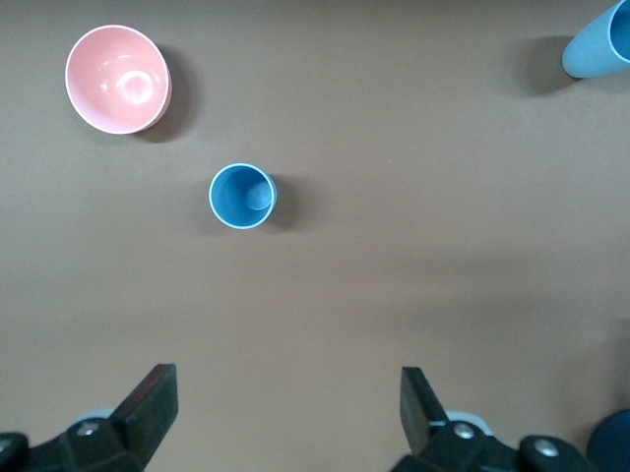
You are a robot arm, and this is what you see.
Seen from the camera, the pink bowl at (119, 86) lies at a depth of 20.8in.
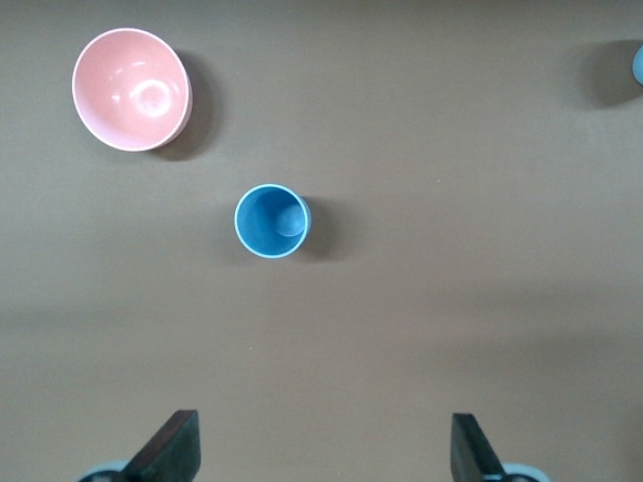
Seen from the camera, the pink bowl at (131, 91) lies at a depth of 20.7in.
